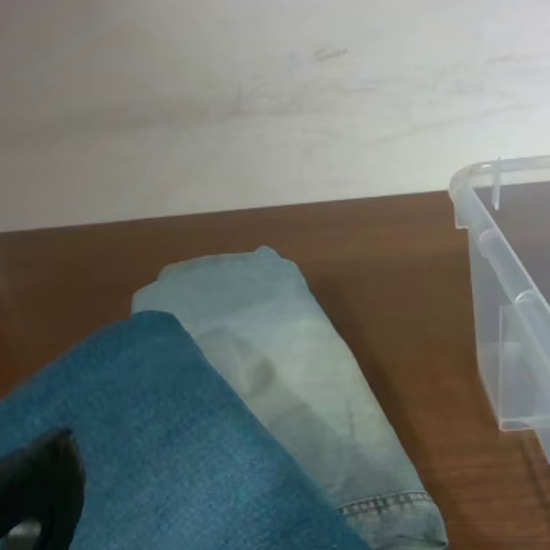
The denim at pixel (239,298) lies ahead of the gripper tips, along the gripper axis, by 237 mm.
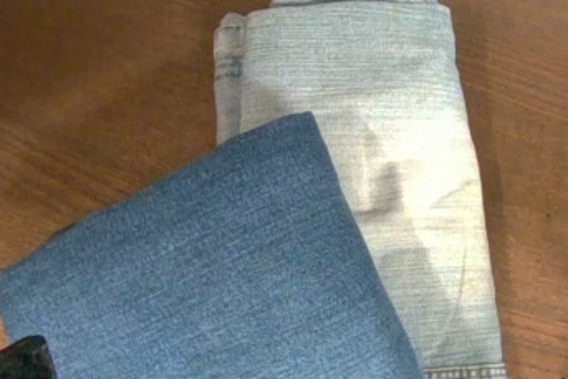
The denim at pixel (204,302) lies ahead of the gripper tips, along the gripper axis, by 112 mm.
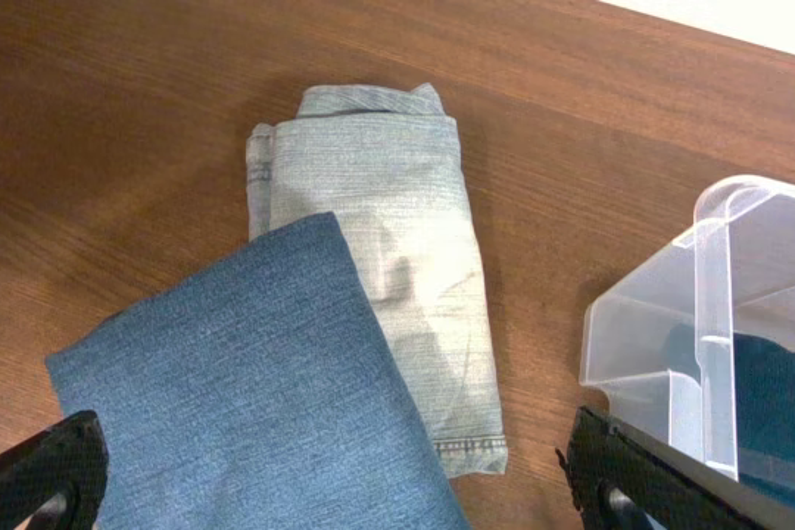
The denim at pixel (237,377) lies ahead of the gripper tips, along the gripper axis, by 112 mm.
